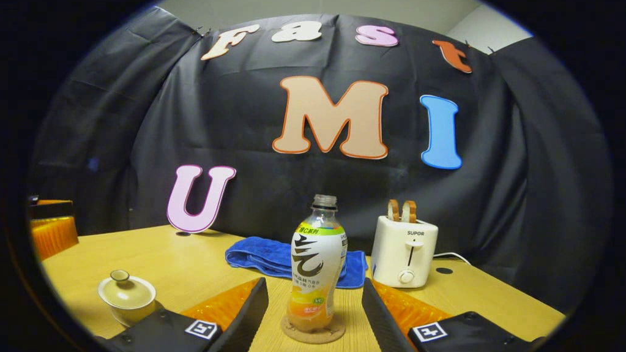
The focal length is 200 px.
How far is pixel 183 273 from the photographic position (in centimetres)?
31.1

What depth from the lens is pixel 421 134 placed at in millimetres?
573

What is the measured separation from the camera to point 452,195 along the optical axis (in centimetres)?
52.2

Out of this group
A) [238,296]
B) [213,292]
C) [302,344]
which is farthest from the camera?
[213,292]

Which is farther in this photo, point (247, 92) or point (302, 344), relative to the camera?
point (247, 92)

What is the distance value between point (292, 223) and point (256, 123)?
1.395ft

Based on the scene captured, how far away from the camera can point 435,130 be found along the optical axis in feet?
1.82

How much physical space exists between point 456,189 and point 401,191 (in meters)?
0.20

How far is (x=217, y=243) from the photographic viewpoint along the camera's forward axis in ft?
1.81

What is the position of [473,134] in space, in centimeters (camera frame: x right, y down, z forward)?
(57.3, -19.2, 51.7)

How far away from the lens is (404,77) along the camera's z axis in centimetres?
60.5

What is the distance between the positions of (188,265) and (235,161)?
0.44m

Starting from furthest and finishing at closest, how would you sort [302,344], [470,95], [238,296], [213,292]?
[470,95]
[213,292]
[302,344]
[238,296]

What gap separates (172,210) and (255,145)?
467 millimetres

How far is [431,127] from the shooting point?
22.08 inches

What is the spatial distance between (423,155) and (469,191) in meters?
0.22

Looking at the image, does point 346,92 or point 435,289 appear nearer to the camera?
point 435,289

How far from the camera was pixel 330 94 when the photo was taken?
0.65m

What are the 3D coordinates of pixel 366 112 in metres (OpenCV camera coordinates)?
(0.177, -0.248, 0.615)

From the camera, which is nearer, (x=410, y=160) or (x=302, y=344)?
(x=302, y=344)

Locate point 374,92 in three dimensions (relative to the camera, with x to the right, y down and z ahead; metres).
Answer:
(0.210, -0.345, 0.617)

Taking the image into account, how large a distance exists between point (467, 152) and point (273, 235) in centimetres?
77.1

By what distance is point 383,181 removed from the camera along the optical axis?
1.948 feet
